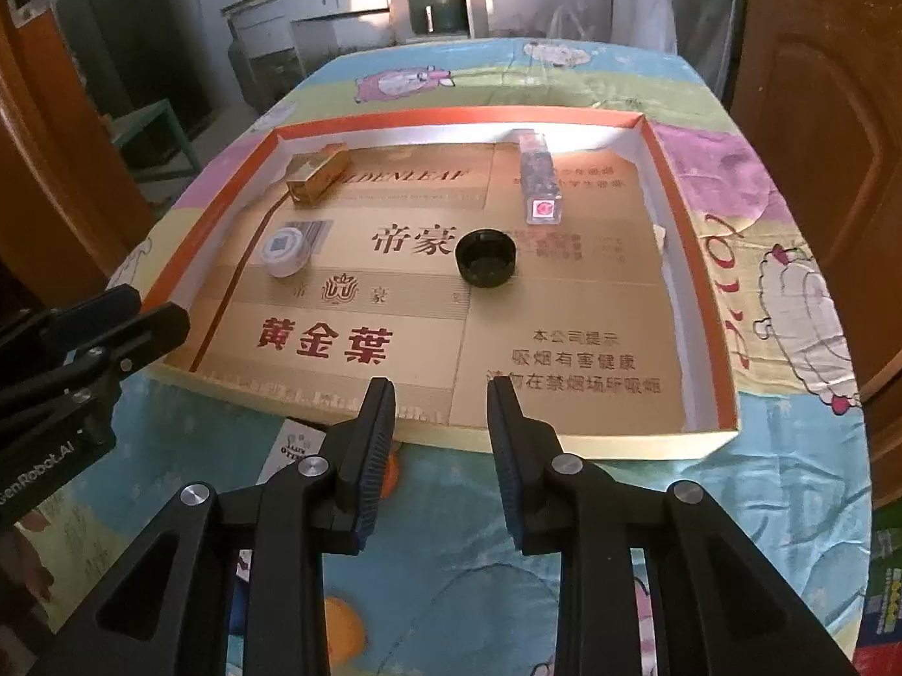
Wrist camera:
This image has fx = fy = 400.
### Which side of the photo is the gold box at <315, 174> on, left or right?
left

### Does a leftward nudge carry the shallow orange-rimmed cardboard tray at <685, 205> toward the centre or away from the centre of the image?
toward the centre

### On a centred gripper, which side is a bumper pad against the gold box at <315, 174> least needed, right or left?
right

